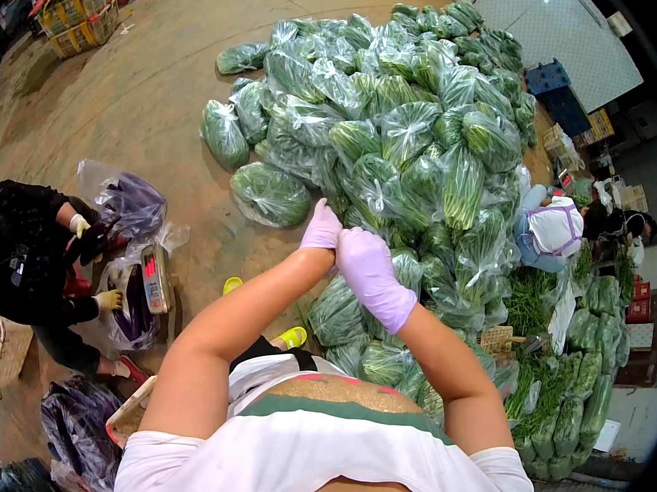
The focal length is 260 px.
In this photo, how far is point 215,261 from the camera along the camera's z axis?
1.096m

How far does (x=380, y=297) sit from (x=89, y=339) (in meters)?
1.157

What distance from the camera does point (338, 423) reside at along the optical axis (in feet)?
0.606

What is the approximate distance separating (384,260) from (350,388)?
0.167 m

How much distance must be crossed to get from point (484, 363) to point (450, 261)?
500mm

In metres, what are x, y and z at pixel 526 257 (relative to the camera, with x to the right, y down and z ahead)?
(1.295, 0.064, 1.324)

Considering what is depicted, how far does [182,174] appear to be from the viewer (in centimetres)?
109.8

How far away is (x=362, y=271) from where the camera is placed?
322 millimetres

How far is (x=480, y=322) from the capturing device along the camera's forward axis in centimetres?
106.7

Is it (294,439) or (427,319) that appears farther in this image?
(427,319)

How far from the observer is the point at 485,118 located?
3.011 ft

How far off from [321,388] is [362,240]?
18.7 centimetres

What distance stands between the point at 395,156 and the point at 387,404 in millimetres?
946

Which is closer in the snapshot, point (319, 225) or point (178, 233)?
point (319, 225)

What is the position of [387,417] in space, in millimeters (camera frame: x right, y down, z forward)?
(58, 158, 199)

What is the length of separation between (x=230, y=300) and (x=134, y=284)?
33.27 inches

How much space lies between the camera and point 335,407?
20.0cm

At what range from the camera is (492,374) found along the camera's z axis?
89.6 centimetres

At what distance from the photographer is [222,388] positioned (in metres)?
0.227

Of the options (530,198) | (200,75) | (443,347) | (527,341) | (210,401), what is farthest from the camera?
(530,198)

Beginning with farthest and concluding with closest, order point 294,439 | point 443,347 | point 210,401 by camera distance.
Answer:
point 443,347, point 210,401, point 294,439

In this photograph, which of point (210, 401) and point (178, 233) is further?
point (178, 233)

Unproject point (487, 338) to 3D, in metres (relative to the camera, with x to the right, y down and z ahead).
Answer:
(0.960, 0.542, 1.270)
